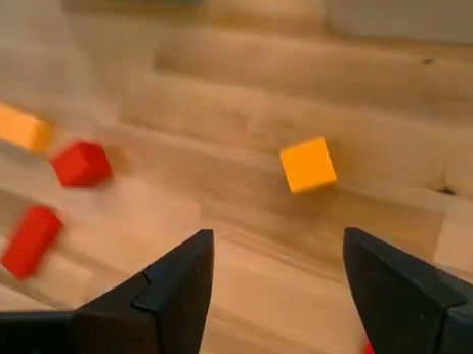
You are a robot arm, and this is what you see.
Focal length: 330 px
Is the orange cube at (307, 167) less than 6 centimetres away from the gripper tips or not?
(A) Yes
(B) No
(B)

